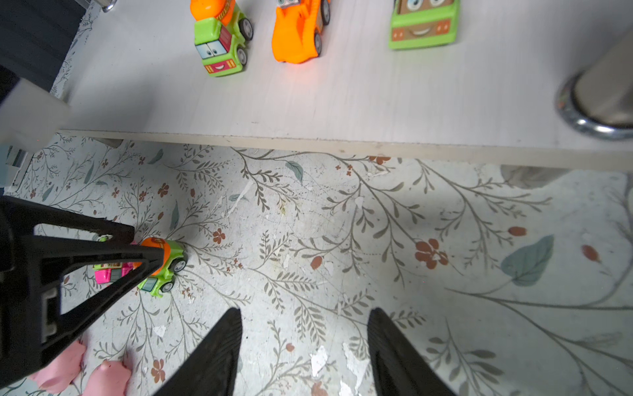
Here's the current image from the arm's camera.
Is distance camera to point (137, 240) smaller than 4.4 inches? Return a boolean.
Answer: False
Could you work out the distance between point (175, 196) and point (502, 317)? Reply in plain English.
Answer: About 11.6 inches.
Say the depth of point (510, 244). Reply in plain English.
Answer: About 5.2 inches from the camera.
Where along the depth axis is point (511, 46), counting from the camera? Reply in plain English.
Answer: Approximately 3.9 inches.
